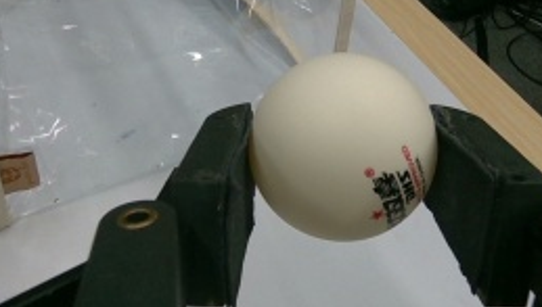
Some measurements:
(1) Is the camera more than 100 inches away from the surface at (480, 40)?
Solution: Nope.
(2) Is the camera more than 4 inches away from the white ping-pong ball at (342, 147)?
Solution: Nope.
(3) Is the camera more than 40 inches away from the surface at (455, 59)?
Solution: Nope.
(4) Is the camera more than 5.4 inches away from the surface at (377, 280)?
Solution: Yep.
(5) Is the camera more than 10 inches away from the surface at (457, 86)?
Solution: Yep.
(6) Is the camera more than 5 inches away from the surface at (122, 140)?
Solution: Yep.
